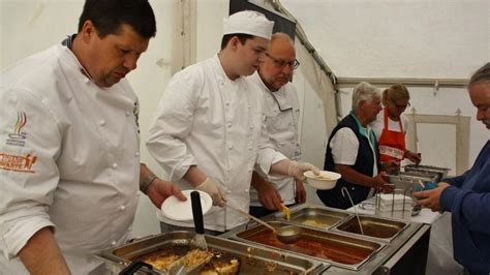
depth reading for the white chef hat @ (248, 24): 2.34m
length (the white plate): 0.16m
the stainless steel chafing dish @ (314, 244) longest visible dimension: 0.52m
est. distance the serving spoon @ (279, 233) to the stainless steel chafing dish @ (314, 244): 0.13m
